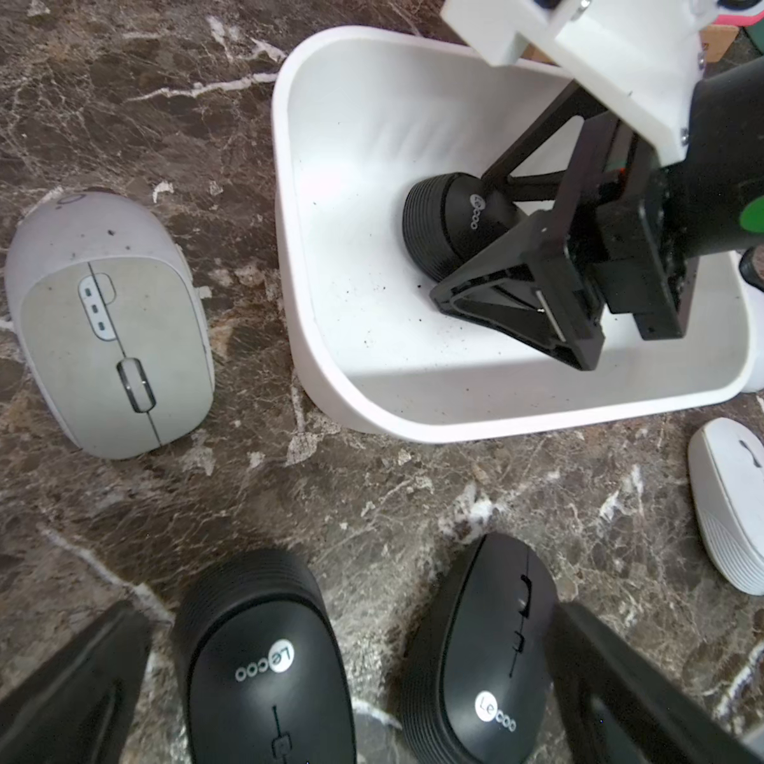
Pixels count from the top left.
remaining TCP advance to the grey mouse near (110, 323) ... 8.0 centimetres
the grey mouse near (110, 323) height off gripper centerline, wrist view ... up 3.7 centimetres
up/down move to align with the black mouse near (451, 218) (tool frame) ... up 6.0 centimetres
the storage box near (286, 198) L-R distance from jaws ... left 2.1 centimetres
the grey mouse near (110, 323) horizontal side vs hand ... left
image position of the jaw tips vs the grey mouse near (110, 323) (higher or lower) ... lower
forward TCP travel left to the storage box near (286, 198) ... 9.7 centimetres
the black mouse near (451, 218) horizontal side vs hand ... right
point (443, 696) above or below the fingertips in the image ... below
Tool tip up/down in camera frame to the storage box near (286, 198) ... up
